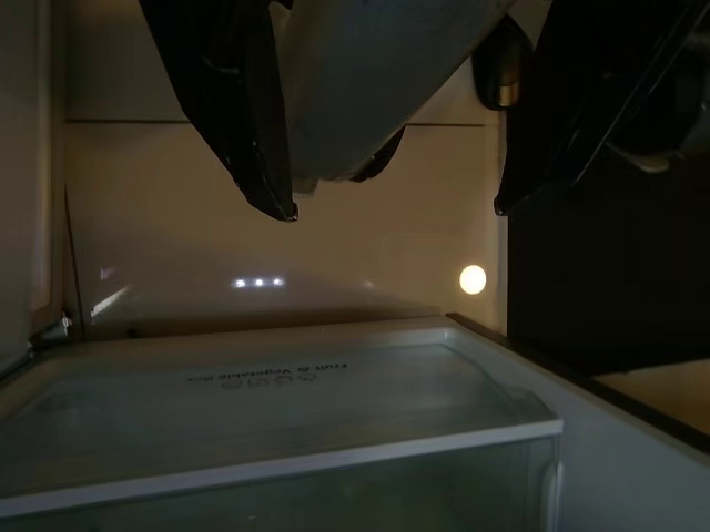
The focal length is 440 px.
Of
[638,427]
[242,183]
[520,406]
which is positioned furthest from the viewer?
[520,406]

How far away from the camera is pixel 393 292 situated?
576mm

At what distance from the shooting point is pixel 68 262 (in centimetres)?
47.9

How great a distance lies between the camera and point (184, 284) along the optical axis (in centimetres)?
51.1

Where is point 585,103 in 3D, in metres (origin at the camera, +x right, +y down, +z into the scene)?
(0.039, -0.028, 0.073)

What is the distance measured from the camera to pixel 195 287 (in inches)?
20.25

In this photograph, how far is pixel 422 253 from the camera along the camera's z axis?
0.583 meters

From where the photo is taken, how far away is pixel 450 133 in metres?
0.587

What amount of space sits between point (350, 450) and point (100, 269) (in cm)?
34.5

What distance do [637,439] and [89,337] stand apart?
52.4 centimetres

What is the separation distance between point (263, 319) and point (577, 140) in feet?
1.602

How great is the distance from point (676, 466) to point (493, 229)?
39.9 centimetres

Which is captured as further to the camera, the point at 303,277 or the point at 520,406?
the point at 303,277

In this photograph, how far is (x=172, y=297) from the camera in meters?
0.510

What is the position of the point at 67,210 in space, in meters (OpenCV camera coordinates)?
(-0.309, -0.064, 0.475)

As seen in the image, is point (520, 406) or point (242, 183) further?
point (520, 406)

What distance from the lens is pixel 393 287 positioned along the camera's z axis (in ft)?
1.888

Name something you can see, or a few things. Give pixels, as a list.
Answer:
- clear crisper drawer (277, 410)
